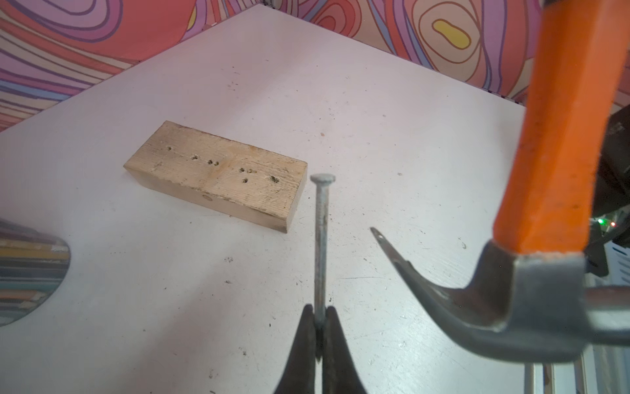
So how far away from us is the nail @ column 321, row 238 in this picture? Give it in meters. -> 0.07 m
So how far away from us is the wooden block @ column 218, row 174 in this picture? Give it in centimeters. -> 26 cm
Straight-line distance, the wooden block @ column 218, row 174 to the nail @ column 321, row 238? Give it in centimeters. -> 22 cm
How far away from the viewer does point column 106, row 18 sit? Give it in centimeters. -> 39 cm
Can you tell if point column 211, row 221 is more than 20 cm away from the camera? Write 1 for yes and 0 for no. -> 1
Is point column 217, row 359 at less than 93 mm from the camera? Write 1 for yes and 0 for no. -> 0
